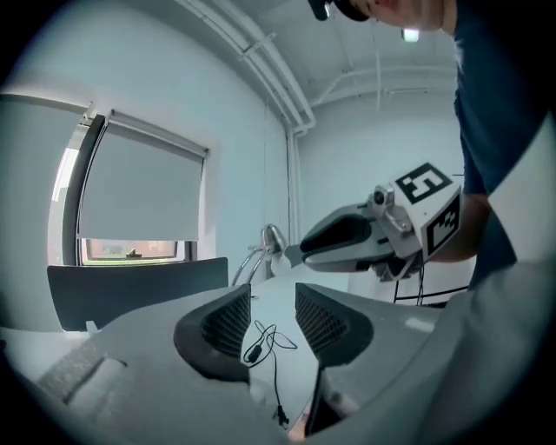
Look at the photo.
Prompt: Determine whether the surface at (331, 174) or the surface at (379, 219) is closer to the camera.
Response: surface at (379, 219)

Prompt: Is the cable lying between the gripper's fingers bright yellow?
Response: No, the cable is black.

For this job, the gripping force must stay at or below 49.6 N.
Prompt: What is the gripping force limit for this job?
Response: 49.6 N

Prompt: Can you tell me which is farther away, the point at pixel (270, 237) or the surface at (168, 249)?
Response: surface at (168, 249)

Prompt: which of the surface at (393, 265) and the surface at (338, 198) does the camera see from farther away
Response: surface at (338, 198)

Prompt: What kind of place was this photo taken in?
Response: It was taken indoors, in a room with pale walls and a window.

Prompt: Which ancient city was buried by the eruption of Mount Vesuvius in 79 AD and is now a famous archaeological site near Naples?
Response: The city was Pompeii.

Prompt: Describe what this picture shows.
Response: A wide-angle view past two dark ridged gripper fingers shows a black cable on a white surface, a second gripper with black-and-white markers, a person in a blue top, and a window with a shade.

